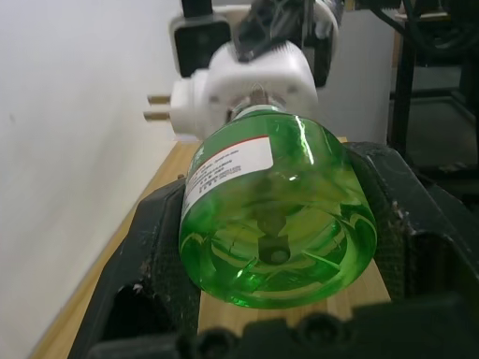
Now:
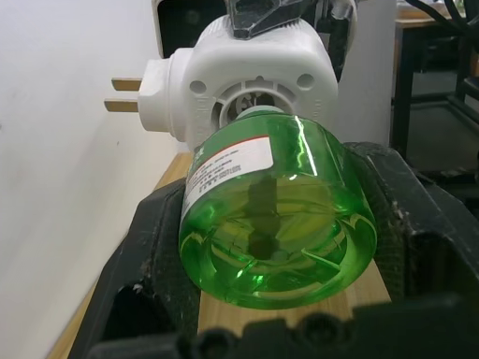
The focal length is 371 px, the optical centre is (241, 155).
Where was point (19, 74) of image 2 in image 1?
[29, 72]
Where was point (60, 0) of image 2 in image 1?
[66, 2]
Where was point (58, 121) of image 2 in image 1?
[64, 114]
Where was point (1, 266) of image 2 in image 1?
[13, 245]
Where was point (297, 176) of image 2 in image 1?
moved
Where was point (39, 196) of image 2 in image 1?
[47, 183]
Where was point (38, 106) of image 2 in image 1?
[47, 100]
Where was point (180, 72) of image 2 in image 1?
moved
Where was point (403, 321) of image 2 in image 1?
on the gripper
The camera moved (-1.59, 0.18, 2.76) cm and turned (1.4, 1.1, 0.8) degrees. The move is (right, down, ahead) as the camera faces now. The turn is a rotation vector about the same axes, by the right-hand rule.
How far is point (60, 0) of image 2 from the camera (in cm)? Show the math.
Match in image 1: (66, 2)
Lens distortion: small
Without the rotation = (66, 2) rotated by (-1.4, -1.1, -0.8) degrees = (57, 14)
Disparity in y = 14 - 0 = 14 px
Pixels from centre = 14 - 155 = -141 px
Depth = (focal length * move down - pixels from centre * move ahead) / disparity = (371 * 0.18 - (-141) * 2.76) / 14 = (66.78 - (-389.16)) / 14 = 455.94 / 14 = 32.6 cm
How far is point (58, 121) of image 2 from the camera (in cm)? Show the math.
Match in image 1: (64, 114)
Lens distortion: small
Without the rotation = (64, 114) rotated by (-1.4, -1.1, -0.8) degrees = (55, 125)
Disparity in y = 125 - 121 = 4 px, too small to triangulate
Estimated depth ~ 33.7 cm
